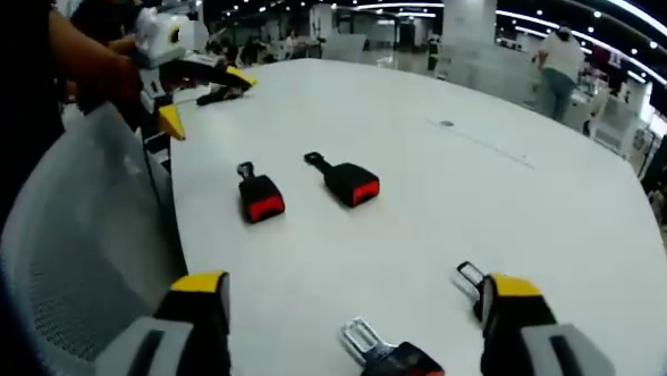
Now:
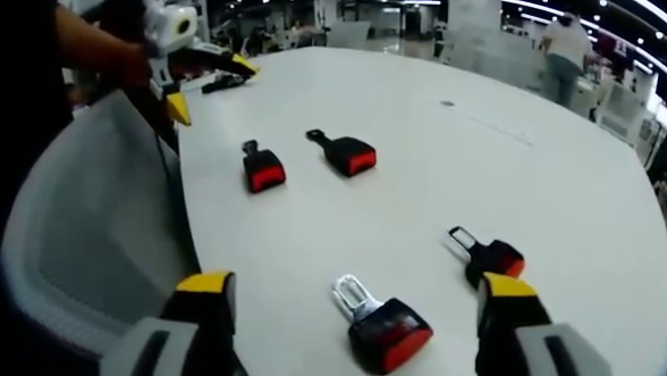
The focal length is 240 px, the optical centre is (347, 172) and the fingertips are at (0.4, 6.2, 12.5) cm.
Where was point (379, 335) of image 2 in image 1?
out of view
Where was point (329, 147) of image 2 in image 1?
[330, 173]
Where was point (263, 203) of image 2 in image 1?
[262, 235]
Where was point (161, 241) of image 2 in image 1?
[153, 264]
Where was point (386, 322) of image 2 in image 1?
[399, 365]
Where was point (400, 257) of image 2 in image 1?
[409, 295]
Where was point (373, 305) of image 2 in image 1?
[385, 348]
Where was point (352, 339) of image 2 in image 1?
out of view
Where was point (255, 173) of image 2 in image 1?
[252, 201]
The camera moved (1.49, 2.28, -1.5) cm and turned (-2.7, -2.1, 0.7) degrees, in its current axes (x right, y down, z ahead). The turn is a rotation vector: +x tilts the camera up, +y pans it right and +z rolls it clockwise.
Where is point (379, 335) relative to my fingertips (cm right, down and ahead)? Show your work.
Match in image 1: out of view, so can't triangulate
Depth ≈ 12.9 cm
Right of the camera ≈ 2.1 cm
Down from the camera ≈ 10.6 cm
Offset = (right, down, depth) - fingertips = (2.1, 10.6, 12.9) - (0.4, 6.2, 12.5) = (1.7, 4.4, 0.4) cm
Between the fingers? no
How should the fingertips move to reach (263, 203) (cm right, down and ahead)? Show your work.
Match in image 1: (262, 235)
Lens distortion: too large to triangulate
Depth ≈ 28.2 cm
Right of the camera ≈ -10.3 cm
Down from the camera ≈ 3.8 cm
Offset = (right, down, depth) - fingertips = (-10.3, 3.8, 28.2) - (0.4, 6.2, 12.5) = (-10.7, -2.4, 15.7) cm
Between the fingers? no
